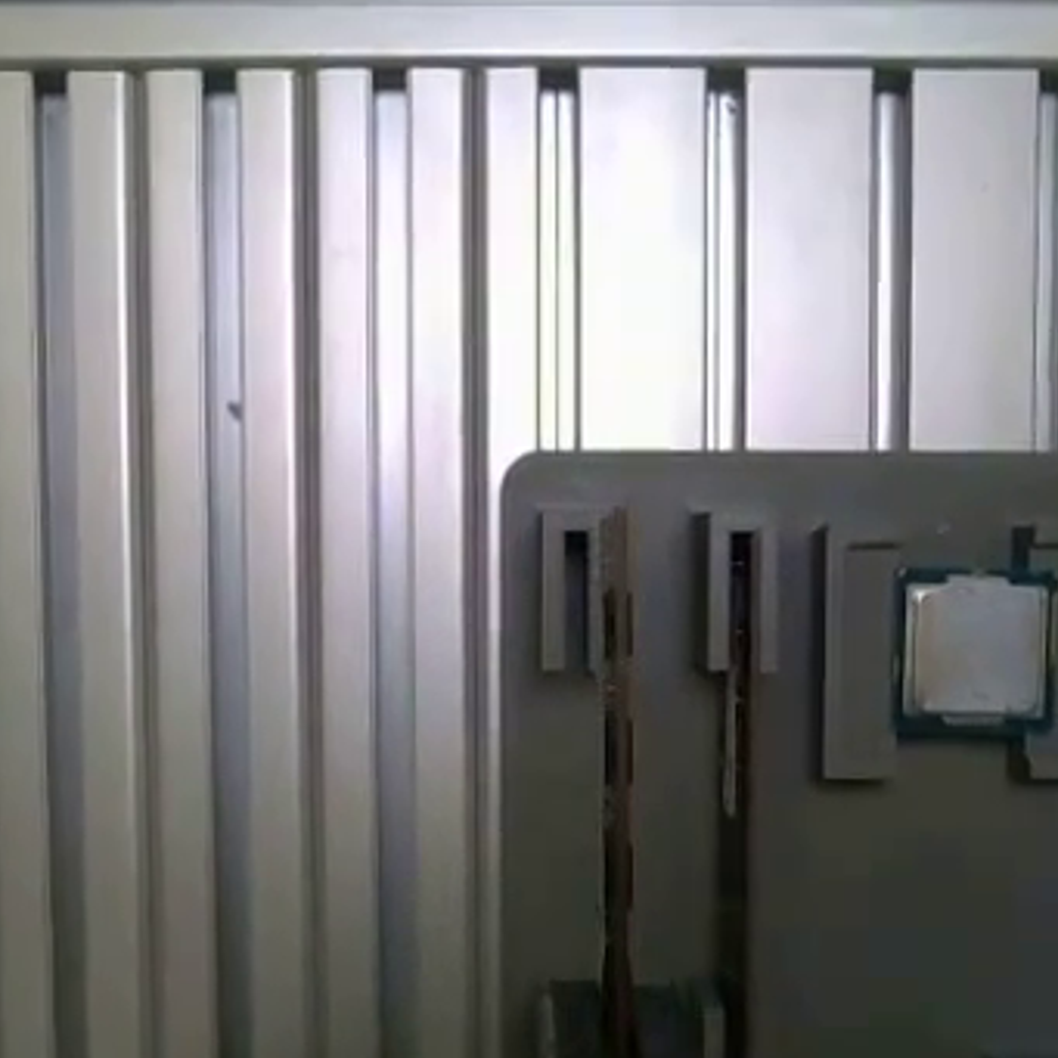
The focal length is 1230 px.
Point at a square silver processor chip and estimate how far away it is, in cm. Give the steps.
Position in the image: (972, 628)
Edges: (975, 575), (975, 724)
Size in pixels = 724 − 575 = 149 px
True size ≈ 3.3 cm
Distance = focal length × true size / size in pixels = 1230 × 3.3 / 149 = 27.2 cm
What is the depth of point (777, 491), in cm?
28.3
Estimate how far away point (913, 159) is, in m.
0.286
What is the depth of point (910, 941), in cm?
29.0
